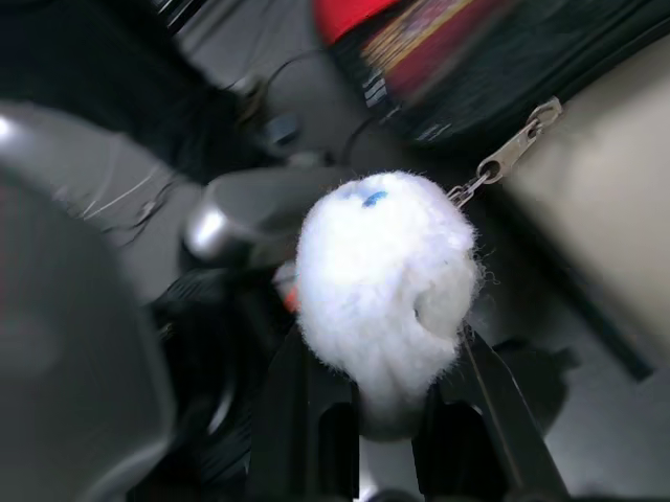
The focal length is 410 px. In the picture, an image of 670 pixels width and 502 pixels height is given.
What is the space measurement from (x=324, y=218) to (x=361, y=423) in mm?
34

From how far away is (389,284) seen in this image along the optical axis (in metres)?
0.059

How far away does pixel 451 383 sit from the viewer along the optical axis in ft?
0.208

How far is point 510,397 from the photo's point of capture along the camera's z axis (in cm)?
6.3

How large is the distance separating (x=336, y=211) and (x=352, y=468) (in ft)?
0.139

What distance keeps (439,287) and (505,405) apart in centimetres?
2.0

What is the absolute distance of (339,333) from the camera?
61 millimetres

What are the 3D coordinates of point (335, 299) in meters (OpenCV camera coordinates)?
(0.001, 0.007, 0.061)

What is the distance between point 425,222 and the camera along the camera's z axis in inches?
2.49

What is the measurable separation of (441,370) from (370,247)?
0.022m

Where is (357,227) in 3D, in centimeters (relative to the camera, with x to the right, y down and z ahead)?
(0.4, -0.4, 6.4)

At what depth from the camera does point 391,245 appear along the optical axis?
0.201 feet

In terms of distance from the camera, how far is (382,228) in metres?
0.063

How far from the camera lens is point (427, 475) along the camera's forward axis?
7.1 centimetres

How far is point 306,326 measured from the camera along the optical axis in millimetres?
67

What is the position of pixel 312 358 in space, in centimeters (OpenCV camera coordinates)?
(-0.3, 1.8, 6.7)
